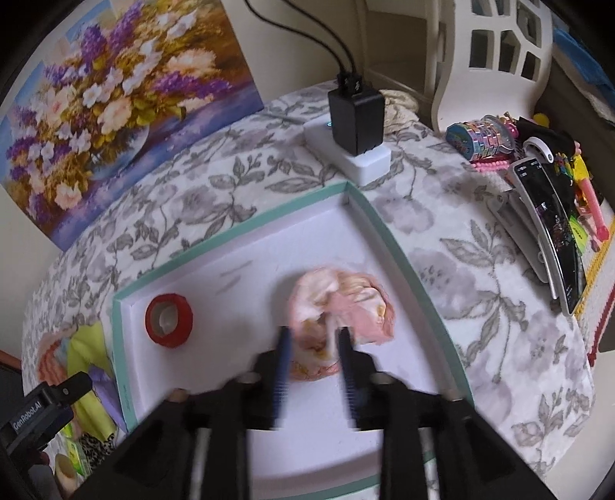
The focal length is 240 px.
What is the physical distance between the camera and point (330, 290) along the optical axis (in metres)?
0.171

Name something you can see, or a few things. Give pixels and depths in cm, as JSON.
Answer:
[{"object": "teal-rimmed tray", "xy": [238, 231], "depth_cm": 21.1}, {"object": "pink scrunchie", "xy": [342, 307], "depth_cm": 15.8}]

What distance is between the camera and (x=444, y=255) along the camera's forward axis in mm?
192

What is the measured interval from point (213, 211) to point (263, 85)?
304 millimetres

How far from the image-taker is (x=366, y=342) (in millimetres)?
154

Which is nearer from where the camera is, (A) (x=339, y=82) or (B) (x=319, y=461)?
(B) (x=319, y=461)

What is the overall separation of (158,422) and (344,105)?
0.788 ft

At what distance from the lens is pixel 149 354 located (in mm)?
199

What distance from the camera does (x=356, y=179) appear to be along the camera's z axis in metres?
0.236

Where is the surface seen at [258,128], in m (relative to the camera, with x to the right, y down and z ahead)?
(-0.085, -0.229, 0.324)

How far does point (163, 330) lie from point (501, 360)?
0.325 metres

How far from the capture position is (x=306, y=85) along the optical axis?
1.256ft

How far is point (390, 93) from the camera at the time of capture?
0.249m

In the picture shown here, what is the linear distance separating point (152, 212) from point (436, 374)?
40.0cm

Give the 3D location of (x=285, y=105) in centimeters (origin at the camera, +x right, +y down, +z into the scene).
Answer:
(-4.7, -29.6, 34.6)

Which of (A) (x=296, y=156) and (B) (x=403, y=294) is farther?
(A) (x=296, y=156)

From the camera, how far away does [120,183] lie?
0.329 meters

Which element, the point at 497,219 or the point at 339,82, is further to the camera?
the point at 497,219
